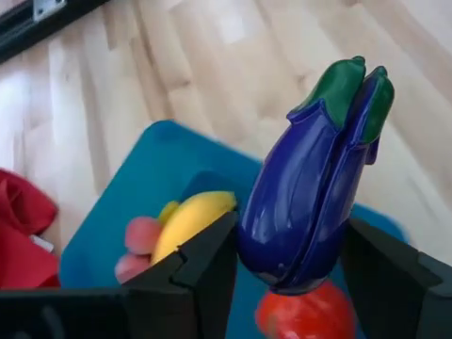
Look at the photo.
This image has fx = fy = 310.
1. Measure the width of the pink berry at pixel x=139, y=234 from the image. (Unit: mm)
It's about 24 millimeters across.
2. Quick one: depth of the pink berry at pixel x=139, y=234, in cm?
22.6 centimeters from the camera.
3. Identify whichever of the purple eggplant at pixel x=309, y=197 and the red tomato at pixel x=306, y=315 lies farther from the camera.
The red tomato is more distant.
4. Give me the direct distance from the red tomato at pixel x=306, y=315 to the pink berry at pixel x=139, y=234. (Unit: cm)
Approximately 13.2 centimeters.
